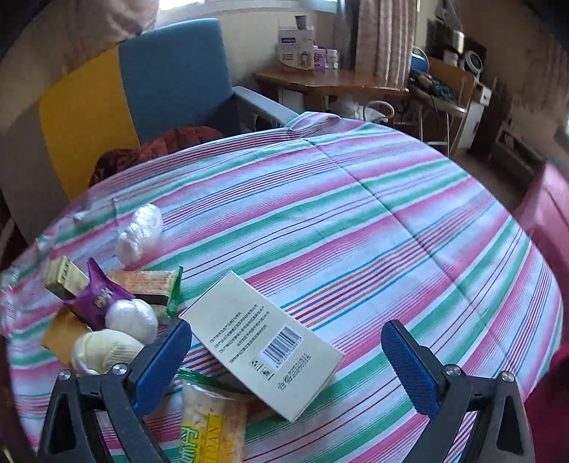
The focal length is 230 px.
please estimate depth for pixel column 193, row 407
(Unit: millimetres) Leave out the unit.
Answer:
110
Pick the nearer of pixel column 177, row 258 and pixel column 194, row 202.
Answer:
pixel column 177, row 258
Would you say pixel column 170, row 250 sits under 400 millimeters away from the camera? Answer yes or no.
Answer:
yes
